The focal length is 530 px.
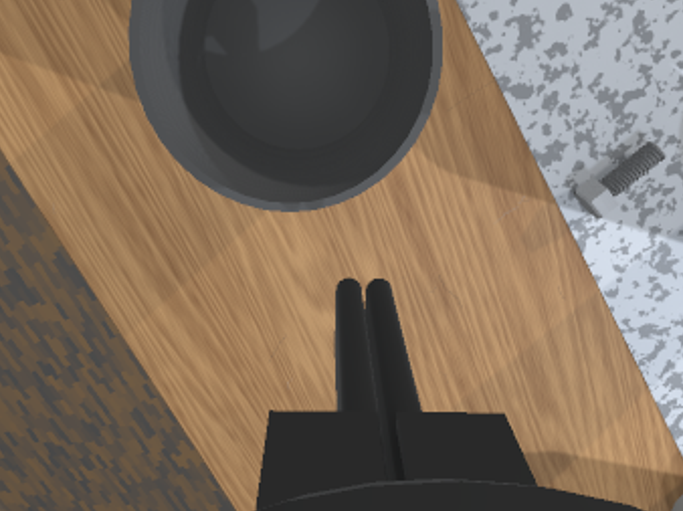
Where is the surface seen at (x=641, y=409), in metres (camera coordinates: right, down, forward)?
(0.188, 0.097, 0.335)

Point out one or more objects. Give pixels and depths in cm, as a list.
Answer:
- mug [291,41]: 24.4 cm
- bolt [617,178]: 26.6 cm

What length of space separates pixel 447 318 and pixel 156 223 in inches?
6.69

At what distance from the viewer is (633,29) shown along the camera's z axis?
0.831 ft

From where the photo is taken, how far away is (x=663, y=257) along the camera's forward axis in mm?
297

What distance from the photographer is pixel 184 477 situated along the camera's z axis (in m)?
1.528

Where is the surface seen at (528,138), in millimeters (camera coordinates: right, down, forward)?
(93, -58, 269)

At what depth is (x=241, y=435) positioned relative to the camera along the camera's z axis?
0.329m

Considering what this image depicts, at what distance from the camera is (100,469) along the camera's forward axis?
4.932 ft

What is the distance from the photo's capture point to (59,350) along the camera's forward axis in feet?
4.442

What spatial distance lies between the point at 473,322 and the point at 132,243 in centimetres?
19.6

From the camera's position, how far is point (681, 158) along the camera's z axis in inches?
10.90

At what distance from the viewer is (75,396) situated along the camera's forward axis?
1.408 m
